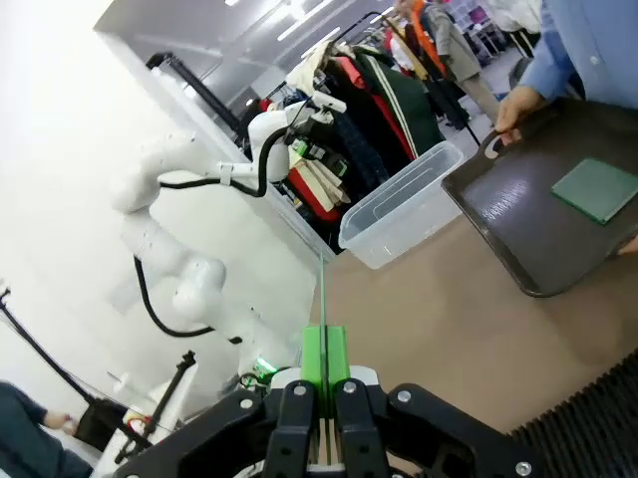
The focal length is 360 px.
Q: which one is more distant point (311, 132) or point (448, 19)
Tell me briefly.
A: point (448, 19)
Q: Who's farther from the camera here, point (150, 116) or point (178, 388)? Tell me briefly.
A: Point (150, 116), I'd say.
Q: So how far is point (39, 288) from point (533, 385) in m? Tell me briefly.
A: Roughly 3.22 m.
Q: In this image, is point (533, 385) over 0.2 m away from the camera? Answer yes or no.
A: Yes.
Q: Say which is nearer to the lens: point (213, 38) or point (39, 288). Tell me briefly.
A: Pretty sure it's point (39, 288).
